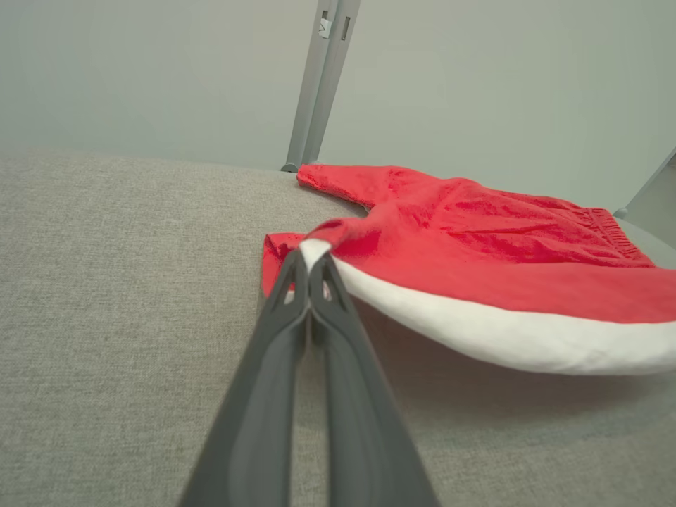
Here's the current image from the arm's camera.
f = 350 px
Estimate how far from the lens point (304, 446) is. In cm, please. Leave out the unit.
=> 14.7
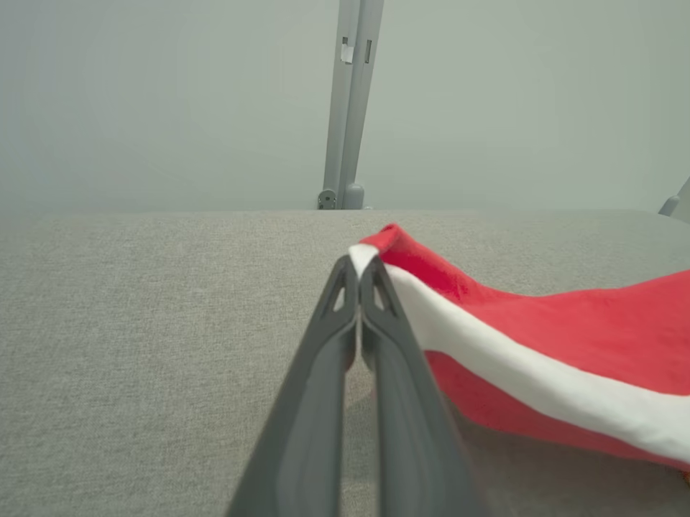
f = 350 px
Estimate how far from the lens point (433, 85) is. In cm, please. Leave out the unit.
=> 62.3
